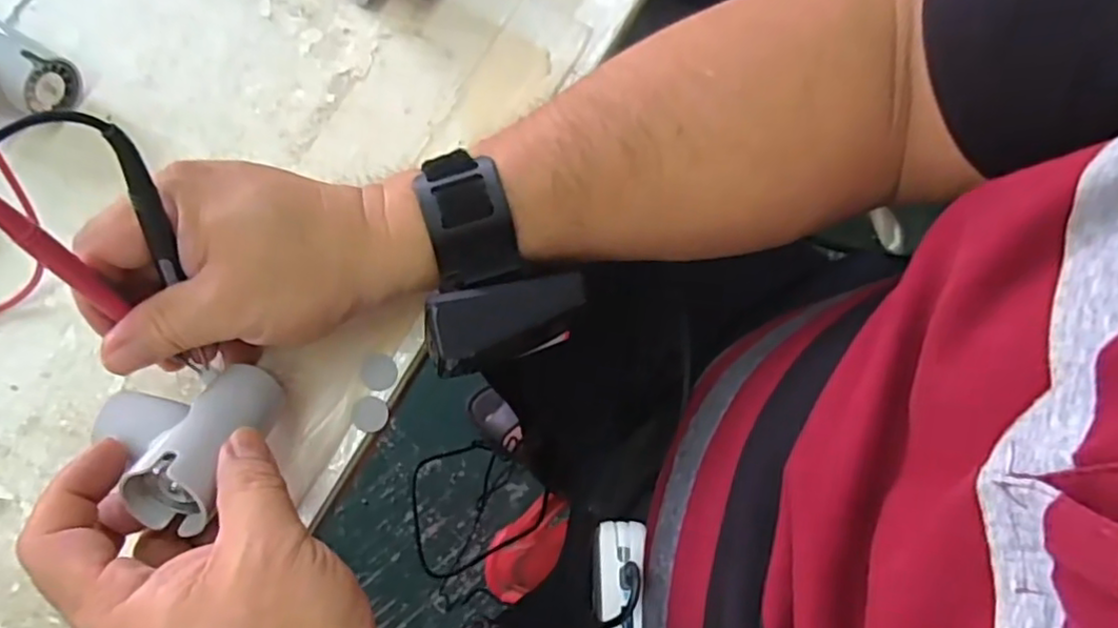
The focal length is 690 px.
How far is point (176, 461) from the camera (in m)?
0.27
